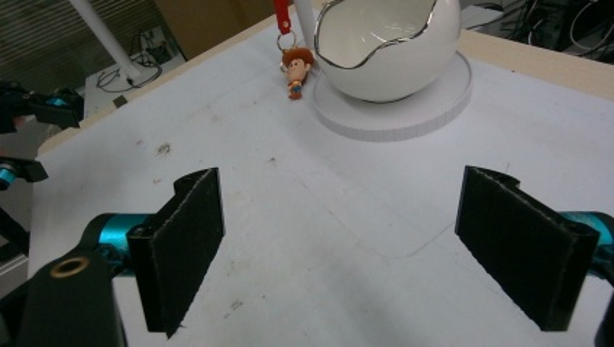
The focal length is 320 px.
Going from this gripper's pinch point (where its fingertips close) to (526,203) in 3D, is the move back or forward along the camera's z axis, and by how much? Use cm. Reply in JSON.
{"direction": "back", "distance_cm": 3.8}

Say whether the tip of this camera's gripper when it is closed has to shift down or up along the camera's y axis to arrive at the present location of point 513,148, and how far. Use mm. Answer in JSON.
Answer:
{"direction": "up", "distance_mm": 27}

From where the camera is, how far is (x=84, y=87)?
2194mm

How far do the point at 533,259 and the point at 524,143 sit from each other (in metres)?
0.223

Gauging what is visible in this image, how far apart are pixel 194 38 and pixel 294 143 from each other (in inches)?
64.86

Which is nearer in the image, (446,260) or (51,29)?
(446,260)

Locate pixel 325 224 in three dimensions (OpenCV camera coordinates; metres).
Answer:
(0.015, 0.041, 0.251)

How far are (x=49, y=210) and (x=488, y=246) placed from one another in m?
0.449

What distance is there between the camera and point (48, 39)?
7.152ft

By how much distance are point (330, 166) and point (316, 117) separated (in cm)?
7.9

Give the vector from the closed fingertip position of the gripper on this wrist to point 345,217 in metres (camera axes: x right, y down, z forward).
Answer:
(0.022, 0.029, 0.138)

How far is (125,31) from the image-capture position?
86.18 inches

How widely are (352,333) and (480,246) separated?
0.424 ft

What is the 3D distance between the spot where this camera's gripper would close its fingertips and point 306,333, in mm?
130

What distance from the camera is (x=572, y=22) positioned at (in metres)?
1.196

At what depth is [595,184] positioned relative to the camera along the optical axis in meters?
0.215

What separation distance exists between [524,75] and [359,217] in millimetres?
223

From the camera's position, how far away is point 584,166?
22.6cm

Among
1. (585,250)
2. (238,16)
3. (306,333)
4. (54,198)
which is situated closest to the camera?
(585,250)

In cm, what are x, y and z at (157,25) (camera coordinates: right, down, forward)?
(-108.0, -106.9, 225.9)

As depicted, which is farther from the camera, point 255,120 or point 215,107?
point 215,107

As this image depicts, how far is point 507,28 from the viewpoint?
133.8cm

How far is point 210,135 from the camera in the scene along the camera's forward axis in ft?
1.247

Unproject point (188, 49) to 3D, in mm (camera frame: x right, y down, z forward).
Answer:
(-669, -701, 1781)

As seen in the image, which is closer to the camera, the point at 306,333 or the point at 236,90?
the point at 306,333

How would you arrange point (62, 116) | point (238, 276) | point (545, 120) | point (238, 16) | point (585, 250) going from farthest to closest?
point (238, 16) > point (62, 116) > point (545, 120) > point (238, 276) > point (585, 250)

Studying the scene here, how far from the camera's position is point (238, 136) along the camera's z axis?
0.363m
